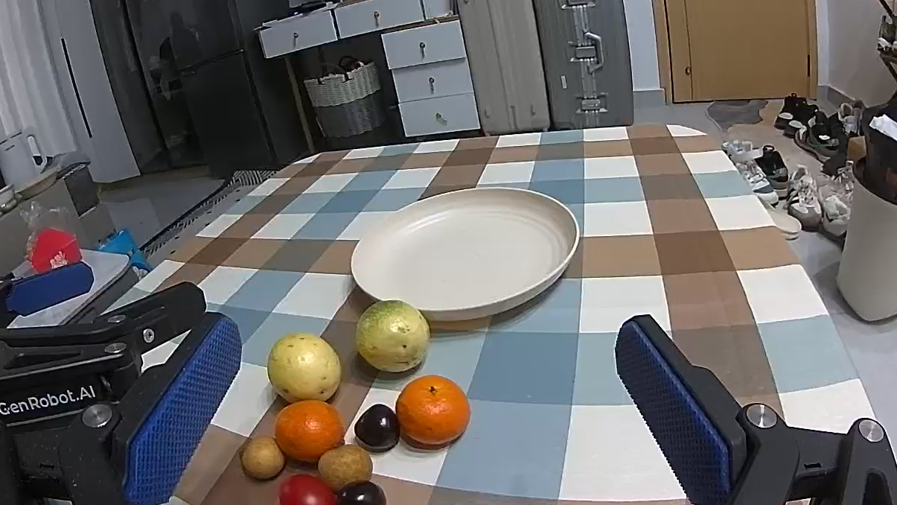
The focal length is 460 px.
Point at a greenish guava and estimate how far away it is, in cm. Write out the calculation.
Pixel: (392, 335)
Edge pixels: (354, 337), (430, 337)
Apparent span = 430 - 354 = 76 px
Real span ≈ 4.9 cm
Distance from the camera = focal length * real span / apparent span = 460 * 4.9 / 76 = 29.7 cm
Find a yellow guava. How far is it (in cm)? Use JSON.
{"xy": [304, 368], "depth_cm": 25.9}
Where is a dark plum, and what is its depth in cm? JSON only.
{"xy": [377, 426], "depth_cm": 23.2}
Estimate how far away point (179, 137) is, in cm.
267.5
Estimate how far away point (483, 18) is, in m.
1.748
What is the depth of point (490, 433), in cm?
23.4
